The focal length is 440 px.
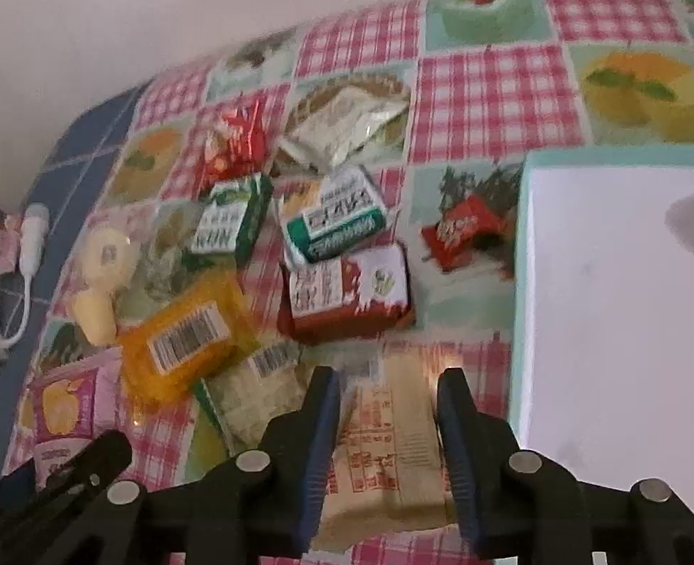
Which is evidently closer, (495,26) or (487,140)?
(487,140)

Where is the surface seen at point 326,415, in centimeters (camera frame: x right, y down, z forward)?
(-0.5, 3.1, 9.9)

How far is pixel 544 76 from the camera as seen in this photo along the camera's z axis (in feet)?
0.909

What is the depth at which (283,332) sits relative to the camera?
9.34 inches

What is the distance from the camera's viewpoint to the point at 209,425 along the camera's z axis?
0.250m

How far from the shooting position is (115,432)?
169 millimetres

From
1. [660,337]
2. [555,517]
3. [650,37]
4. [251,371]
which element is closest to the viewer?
[555,517]

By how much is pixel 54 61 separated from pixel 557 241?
806mm

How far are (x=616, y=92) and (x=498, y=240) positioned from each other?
0.155 metres

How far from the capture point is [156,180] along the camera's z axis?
0.409m

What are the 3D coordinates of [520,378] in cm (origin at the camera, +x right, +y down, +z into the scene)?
(7.2, 4.1, 17.0)

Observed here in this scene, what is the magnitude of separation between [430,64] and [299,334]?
0.811 feet

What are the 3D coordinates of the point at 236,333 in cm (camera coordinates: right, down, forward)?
(-6.6, 3.0, 25.1)

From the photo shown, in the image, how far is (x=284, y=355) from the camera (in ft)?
0.755

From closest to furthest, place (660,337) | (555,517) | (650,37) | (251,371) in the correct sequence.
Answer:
(555,517) → (660,337) → (251,371) → (650,37)

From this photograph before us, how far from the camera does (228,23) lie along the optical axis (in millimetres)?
474

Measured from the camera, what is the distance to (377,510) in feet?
0.346

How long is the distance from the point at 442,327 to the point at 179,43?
21.29 inches

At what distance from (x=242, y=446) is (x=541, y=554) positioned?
0.189 metres

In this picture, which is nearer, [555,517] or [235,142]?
[555,517]

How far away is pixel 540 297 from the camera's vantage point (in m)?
0.208

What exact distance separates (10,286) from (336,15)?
536 mm

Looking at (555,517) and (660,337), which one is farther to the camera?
(660,337)
